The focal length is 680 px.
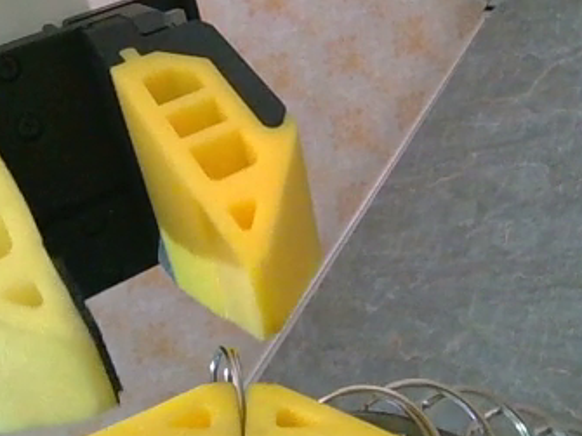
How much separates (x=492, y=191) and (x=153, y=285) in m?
0.417

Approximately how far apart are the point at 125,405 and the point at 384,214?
1.321 ft

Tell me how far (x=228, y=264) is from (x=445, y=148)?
0.634m

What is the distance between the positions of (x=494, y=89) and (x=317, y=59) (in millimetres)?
223

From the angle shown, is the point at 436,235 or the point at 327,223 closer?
the point at 436,235

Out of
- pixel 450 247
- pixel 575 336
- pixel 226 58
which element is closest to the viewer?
pixel 226 58

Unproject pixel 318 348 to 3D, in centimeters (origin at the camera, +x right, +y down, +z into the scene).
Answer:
(2.8, 13.4, 72.3)

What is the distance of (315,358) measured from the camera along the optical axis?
0.719 m

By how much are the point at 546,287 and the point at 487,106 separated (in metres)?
0.244

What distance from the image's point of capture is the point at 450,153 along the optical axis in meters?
0.710

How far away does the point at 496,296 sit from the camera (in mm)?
557

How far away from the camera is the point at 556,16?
682 millimetres

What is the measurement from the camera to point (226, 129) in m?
0.127

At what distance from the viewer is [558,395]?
46.8cm

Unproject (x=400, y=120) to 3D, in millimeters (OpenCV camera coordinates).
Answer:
(141, -127, 884)

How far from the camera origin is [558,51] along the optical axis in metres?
0.652

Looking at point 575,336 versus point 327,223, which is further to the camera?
point 327,223

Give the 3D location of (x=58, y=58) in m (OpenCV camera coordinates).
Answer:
(-0.053, -0.037, 0.150)

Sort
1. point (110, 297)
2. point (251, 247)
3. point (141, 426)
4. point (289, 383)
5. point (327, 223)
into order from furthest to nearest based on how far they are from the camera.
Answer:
1. point (327, 223)
2. point (110, 297)
3. point (289, 383)
4. point (251, 247)
5. point (141, 426)

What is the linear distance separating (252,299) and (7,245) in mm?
41

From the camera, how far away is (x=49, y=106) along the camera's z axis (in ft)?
0.505

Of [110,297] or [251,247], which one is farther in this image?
[110,297]

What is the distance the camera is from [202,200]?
0.382 ft
